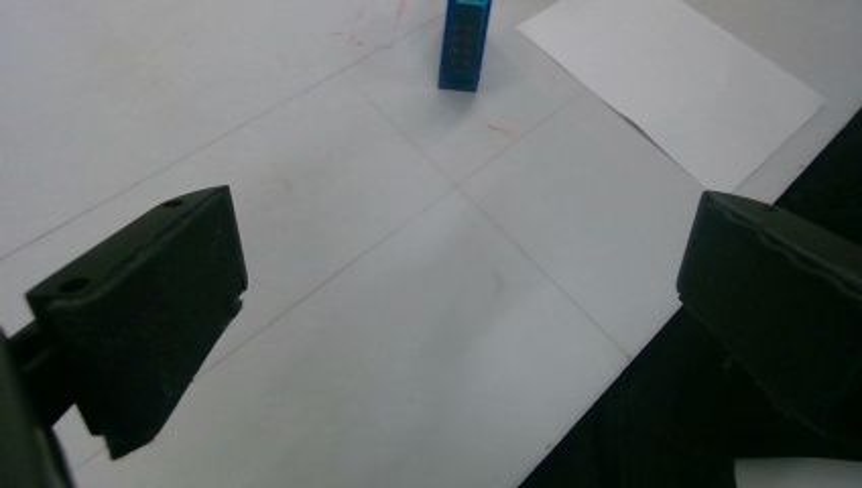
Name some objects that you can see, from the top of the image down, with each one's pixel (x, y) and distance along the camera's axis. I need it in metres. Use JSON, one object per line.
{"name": "blue box", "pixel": [466, 21], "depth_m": 0.197}
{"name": "white paper sheet", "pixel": [718, 108], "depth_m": 0.242}

